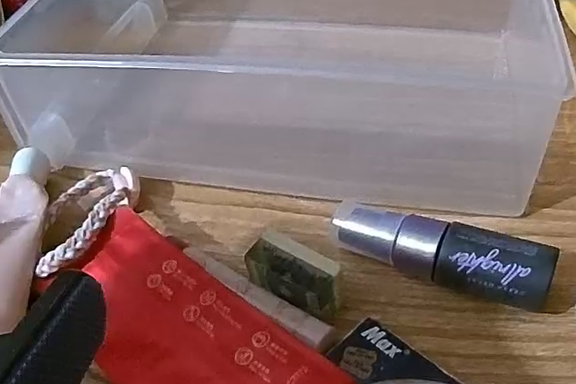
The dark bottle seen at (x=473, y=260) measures 0.023 meters across.
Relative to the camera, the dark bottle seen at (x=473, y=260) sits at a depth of 0.193 meters.
